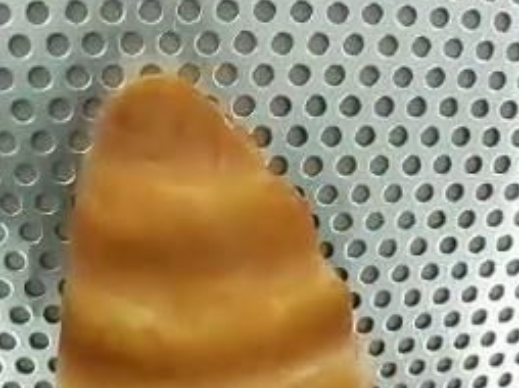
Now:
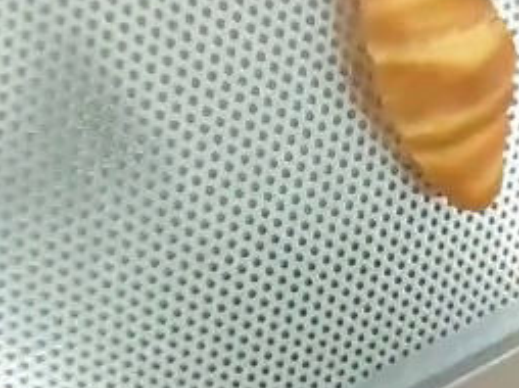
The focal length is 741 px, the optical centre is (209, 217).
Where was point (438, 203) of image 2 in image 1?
out of view
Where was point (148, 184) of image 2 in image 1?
hidden
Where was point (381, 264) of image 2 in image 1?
out of view
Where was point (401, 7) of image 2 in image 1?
out of view
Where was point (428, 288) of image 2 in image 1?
out of view
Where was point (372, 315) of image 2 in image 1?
out of view
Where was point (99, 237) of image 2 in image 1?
out of view
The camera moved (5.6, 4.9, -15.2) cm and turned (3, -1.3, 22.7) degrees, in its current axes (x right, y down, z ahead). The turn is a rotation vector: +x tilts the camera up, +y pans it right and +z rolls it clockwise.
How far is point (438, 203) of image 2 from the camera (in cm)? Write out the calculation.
Same point in image 1: out of view, so can't triangulate
Depth ≈ 36.7 cm
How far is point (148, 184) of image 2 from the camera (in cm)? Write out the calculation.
Same point in image 1: hidden, so can't triangulate
Depth ≈ 33.4 cm
